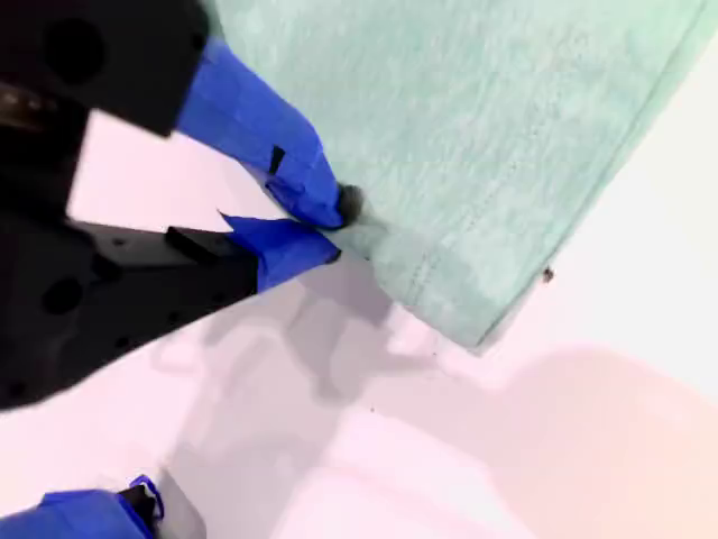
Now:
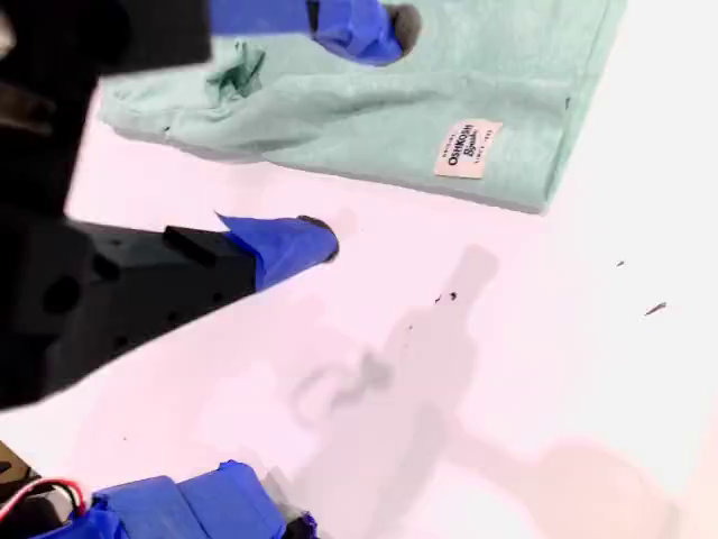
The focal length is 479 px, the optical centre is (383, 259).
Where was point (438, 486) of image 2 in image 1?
out of view
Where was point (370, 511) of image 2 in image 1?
out of view
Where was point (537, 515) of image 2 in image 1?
out of view
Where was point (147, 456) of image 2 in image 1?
out of view
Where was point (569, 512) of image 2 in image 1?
out of view
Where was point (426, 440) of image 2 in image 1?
out of view
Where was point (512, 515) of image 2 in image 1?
out of view
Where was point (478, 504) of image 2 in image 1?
out of view
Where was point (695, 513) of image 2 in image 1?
out of view
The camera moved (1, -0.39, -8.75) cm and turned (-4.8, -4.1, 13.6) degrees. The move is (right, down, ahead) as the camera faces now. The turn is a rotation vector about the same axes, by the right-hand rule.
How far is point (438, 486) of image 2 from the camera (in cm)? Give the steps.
Match in image 1: out of view, so can't triangulate
Estimated depth ≈ 19.9 cm
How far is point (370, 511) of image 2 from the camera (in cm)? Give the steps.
Match in image 1: out of view, so can't triangulate
Estimated depth ≈ 21.8 cm
